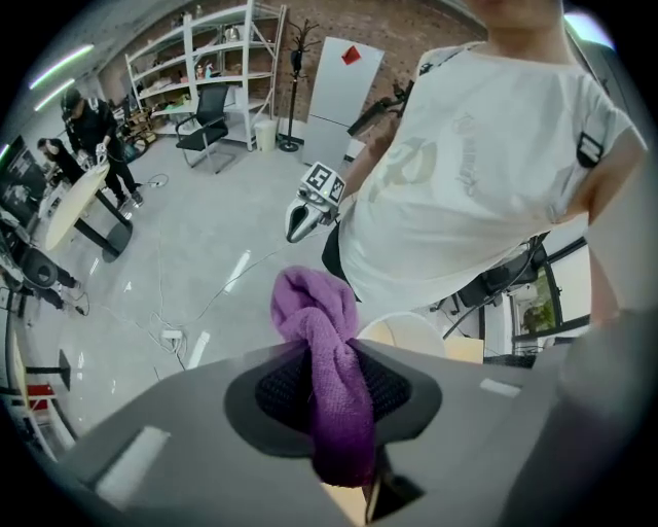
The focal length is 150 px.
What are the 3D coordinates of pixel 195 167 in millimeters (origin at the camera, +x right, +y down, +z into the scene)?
(-1784, -1297, 1520)

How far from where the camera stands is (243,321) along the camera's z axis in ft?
3.45

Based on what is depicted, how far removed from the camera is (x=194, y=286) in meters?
1.04

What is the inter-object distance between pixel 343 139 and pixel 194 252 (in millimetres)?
1910

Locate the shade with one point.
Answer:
[408,335]

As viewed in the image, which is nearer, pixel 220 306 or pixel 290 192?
pixel 220 306

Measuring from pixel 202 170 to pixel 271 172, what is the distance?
38.38 inches

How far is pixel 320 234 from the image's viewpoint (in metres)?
1.49

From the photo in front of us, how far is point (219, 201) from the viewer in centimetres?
139.9

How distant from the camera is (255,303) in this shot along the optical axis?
1126mm

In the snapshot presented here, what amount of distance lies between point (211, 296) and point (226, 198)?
105.5cm

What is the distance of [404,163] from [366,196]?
10.4 centimetres

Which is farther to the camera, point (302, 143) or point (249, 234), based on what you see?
point (302, 143)

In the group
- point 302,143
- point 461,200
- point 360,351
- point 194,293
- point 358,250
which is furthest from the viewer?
point 302,143

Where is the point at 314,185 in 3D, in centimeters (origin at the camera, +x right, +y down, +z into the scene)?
(-3.1, -18.0, 34.0)

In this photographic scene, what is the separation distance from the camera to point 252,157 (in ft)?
5.78

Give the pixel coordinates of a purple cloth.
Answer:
(305, 308)

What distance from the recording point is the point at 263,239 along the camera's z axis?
1346mm

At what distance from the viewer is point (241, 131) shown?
169.7 centimetres
